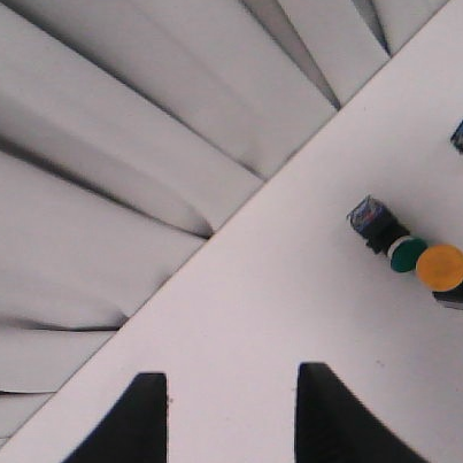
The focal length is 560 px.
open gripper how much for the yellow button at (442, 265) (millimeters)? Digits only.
37
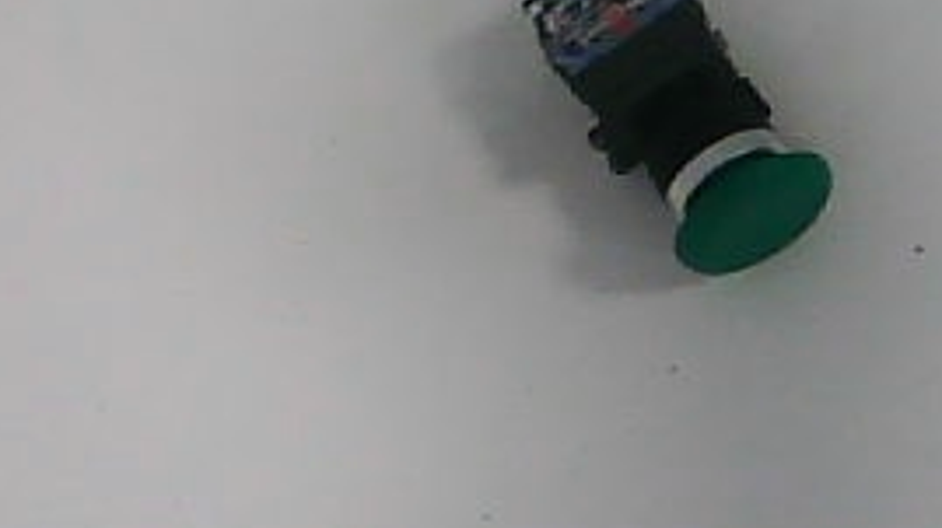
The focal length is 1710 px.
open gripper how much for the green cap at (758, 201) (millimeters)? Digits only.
37
